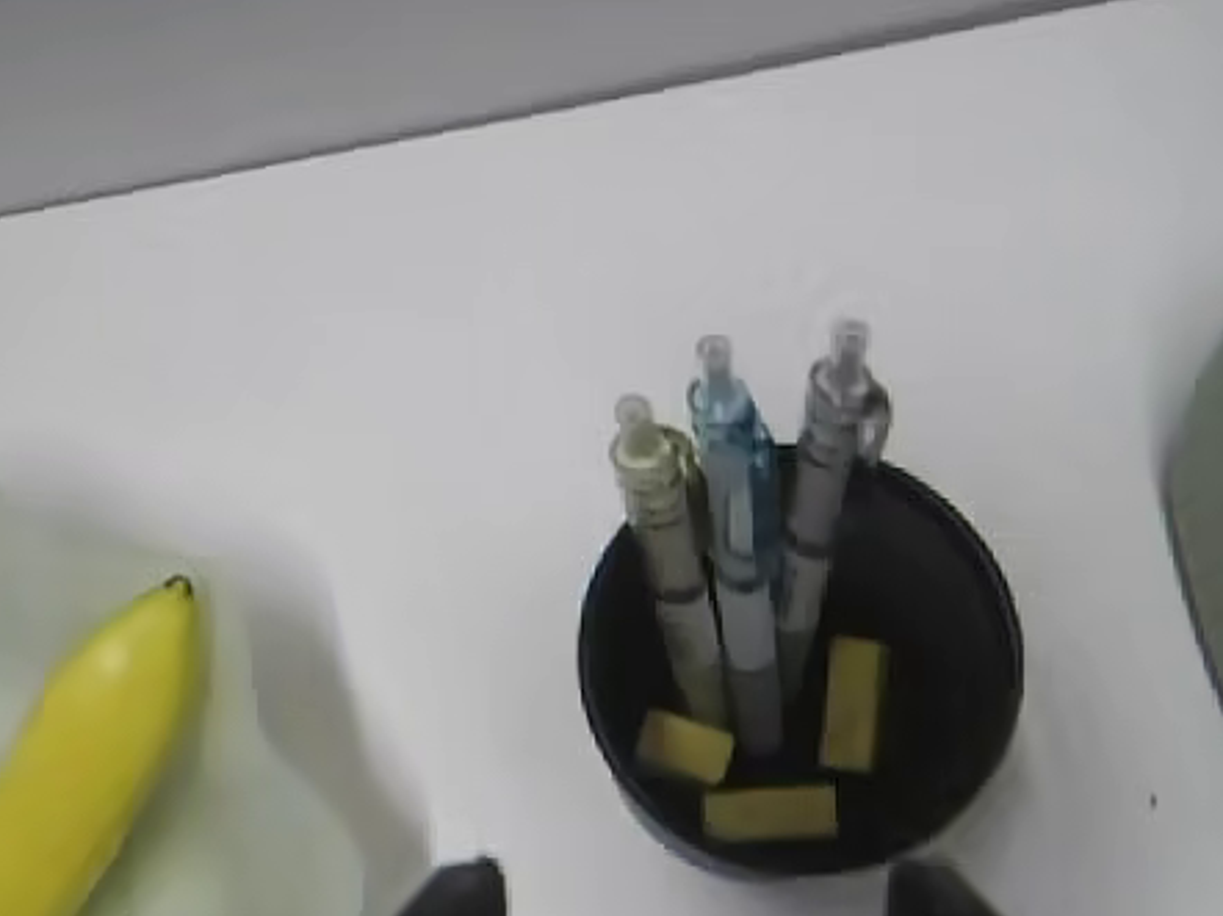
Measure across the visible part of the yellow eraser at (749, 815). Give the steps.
Actual size ≈ 3.0 cm
Edge pixels: (703, 818), (833, 810)
Size in pixels = √((833 − 703)² + (818 − 810)²) = 130 px
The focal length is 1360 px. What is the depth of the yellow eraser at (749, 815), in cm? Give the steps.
Distance = focal length × actual size / size in pixels = 1360 × 3.0 / 130 = 31.4 cm
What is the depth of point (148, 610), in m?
0.298
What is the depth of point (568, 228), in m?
0.381
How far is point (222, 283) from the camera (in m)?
0.377
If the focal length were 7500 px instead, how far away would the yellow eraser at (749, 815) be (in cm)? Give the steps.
Distance = focal length × actual size / size in pixels = 7500 × 3.0 / 130 = 173.1 cm
